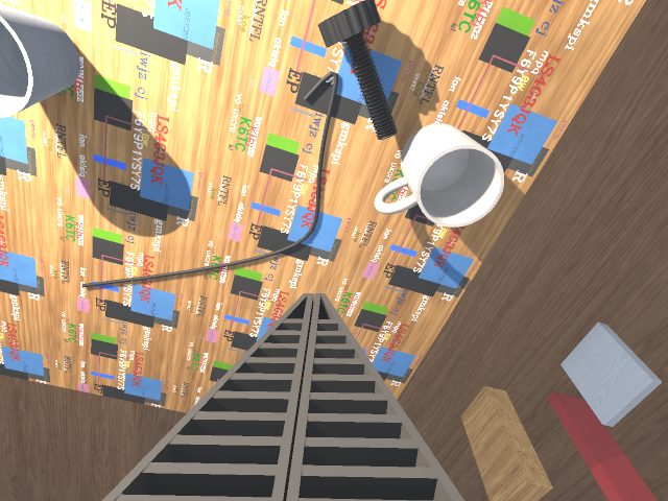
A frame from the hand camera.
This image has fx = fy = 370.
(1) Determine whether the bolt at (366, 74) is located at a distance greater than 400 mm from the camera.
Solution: no
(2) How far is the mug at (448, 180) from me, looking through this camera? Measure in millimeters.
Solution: 383
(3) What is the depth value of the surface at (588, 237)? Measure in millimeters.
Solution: 1458
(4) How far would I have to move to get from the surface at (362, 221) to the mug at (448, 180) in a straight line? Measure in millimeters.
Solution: 100
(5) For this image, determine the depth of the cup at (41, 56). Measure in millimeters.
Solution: 277
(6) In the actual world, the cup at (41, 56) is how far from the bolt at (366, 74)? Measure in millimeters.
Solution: 250
